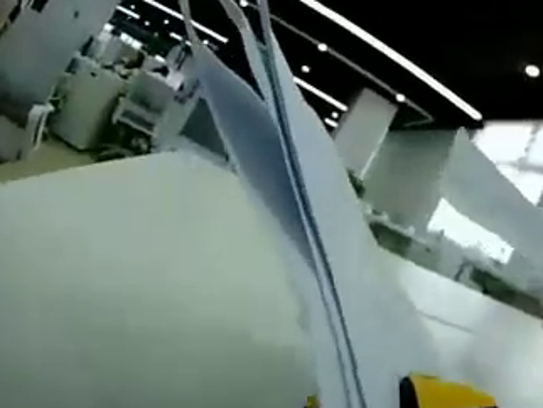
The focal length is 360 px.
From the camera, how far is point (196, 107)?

Point (196, 107) sits 218.2 cm from the camera.

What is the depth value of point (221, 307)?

Measured from the camera, point (221, 307) is 25.4 cm away.

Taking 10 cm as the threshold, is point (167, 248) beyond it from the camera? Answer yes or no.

Yes.

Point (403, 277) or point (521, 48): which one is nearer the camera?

From the camera's viewpoint, the closer of point (403, 277) and point (521, 48) is point (403, 277).

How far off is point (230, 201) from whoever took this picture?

From the lens, point (230, 201) is about 65.1 cm away.

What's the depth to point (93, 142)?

The distance between the lens and point (93, 142) is 331.7 cm.

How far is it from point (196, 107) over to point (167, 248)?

Measured point to point, point (196, 107) and point (167, 248) are 201.9 cm apart.

